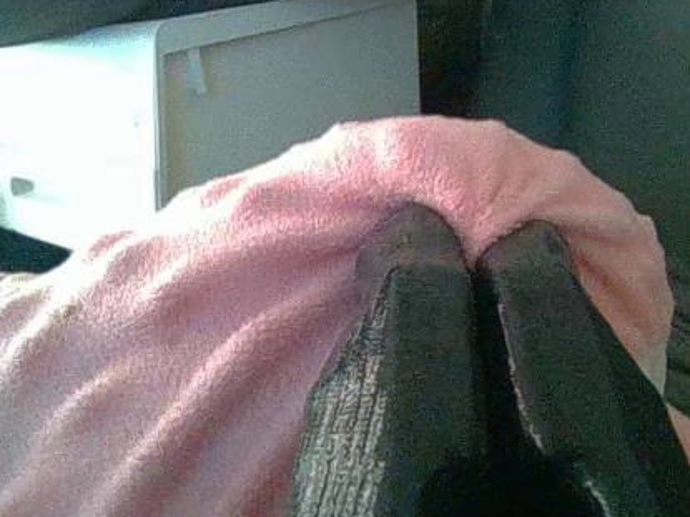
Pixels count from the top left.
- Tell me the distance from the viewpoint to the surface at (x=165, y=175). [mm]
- Approximately 540 mm.
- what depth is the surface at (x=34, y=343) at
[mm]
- Approximately 112 mm.
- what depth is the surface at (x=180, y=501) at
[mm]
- Approximately 90 mm.
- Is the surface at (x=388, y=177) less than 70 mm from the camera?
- No.
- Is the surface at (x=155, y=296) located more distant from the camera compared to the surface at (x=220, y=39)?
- No.
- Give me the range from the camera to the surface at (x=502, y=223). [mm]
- Approximately 95 mm.
